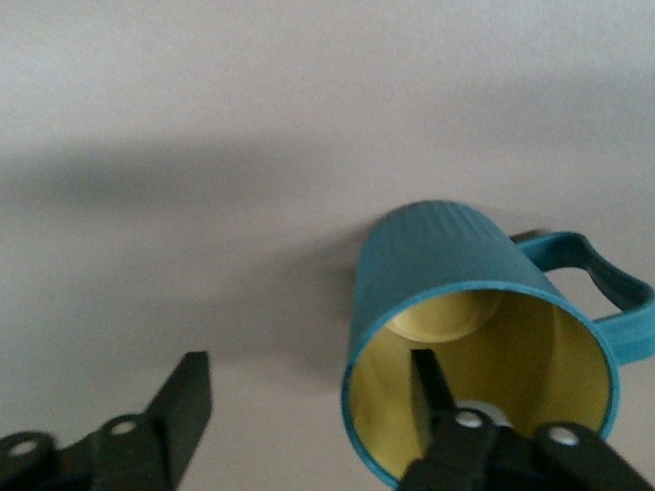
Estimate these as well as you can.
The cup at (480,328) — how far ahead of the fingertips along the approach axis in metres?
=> 0.058m from the fingertips.
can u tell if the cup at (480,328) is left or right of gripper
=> Right, as far as I can tell.
